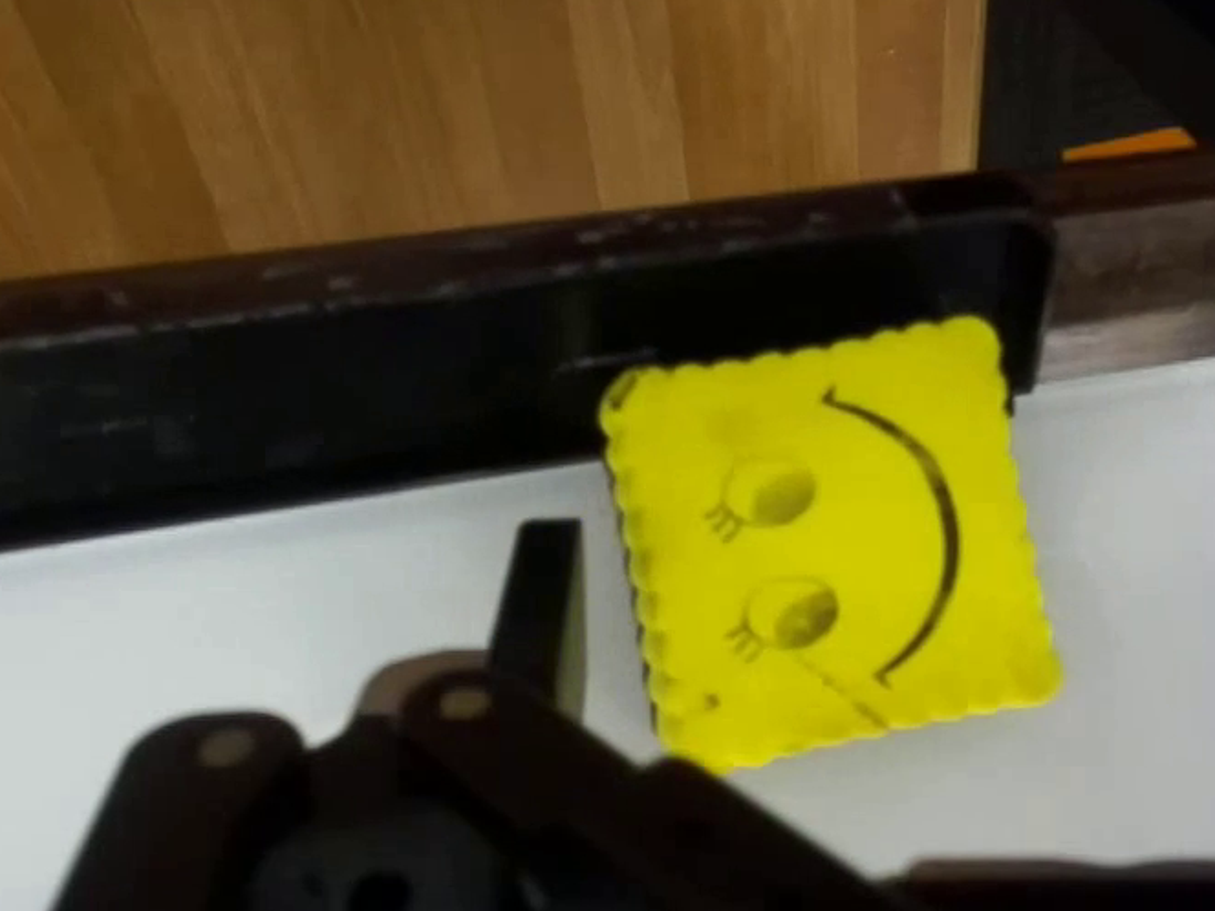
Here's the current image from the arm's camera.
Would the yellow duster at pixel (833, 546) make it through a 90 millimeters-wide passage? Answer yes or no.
Yes.
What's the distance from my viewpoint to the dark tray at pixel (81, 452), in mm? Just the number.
175
